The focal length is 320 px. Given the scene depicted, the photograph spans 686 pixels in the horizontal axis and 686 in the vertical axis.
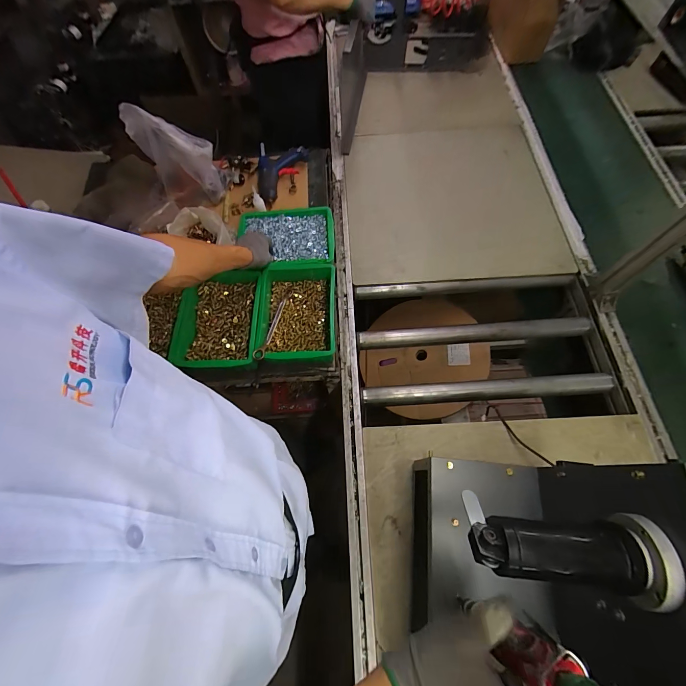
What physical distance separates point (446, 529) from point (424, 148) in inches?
44.94

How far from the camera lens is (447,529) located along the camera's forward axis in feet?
1.790

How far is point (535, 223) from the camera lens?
0.951m

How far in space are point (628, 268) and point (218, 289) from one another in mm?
961

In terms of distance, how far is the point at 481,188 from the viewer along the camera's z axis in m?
1.046

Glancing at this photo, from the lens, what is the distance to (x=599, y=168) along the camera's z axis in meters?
1.089

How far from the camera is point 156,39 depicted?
154.4cm

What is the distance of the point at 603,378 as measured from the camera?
2.506 ft

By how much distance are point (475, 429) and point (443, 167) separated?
0.902 metres

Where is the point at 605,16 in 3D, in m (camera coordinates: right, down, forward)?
(0.988, -1.233, 1.207)

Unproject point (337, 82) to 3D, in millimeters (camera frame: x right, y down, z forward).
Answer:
(-24, -1157, 1424)

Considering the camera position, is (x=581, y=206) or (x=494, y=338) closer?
(x=494, y=338)

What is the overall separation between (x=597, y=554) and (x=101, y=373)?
43.8 cm

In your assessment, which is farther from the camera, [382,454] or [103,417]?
[382,454]

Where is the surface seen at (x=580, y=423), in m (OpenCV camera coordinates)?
(0.517, 0.175, 0.698)

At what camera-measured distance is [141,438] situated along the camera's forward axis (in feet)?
0.730

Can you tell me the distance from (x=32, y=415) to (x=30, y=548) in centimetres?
6.3

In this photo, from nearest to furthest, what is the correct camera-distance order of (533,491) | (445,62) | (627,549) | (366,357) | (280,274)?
(627,549) → (533,491) → (280,274) → (366,357) → (445,62)

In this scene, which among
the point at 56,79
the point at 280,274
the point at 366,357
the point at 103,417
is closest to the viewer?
the point at 103,417

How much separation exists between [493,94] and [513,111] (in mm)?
113

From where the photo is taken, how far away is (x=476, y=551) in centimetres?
29.6

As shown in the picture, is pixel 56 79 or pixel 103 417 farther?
pixel 56 79

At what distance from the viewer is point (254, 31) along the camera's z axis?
1074 millimetres
